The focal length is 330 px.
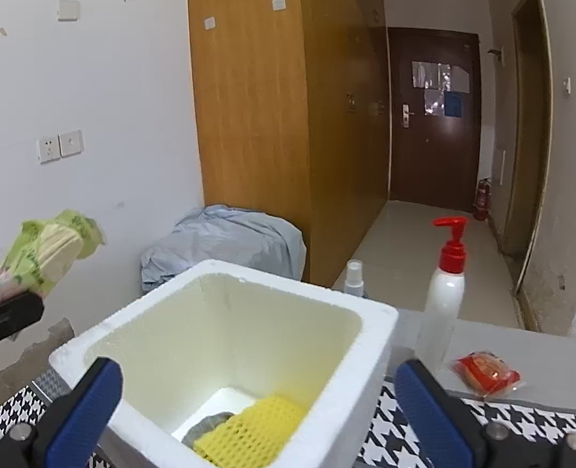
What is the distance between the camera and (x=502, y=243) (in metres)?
2.402

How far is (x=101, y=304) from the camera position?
1162mm

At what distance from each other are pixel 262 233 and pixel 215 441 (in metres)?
1.207

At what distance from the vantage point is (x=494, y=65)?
271.5cm

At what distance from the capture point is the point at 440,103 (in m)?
3.172

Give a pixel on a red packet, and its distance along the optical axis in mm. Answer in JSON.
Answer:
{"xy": [487, 373], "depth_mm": 316}

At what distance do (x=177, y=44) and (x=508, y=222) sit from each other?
263.9 centimetres

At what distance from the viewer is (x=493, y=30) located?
252.1 cm

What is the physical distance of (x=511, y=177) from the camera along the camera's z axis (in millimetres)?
2291

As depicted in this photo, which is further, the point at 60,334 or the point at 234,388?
the point at 60,334

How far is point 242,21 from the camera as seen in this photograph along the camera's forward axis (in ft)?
4.149

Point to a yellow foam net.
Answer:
[252, 432]

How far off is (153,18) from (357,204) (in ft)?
5.829

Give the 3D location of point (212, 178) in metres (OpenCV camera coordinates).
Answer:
(-0.383, -0.289, 1.646)

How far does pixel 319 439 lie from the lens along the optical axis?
0.125 m

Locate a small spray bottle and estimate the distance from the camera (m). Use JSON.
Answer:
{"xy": [355, 279], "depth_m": 0.365}

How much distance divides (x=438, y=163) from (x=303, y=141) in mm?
2652

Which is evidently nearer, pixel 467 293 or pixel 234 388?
pixel 234 388

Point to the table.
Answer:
(524, 428)

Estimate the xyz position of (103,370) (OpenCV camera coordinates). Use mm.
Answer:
(-59, 43, 88)
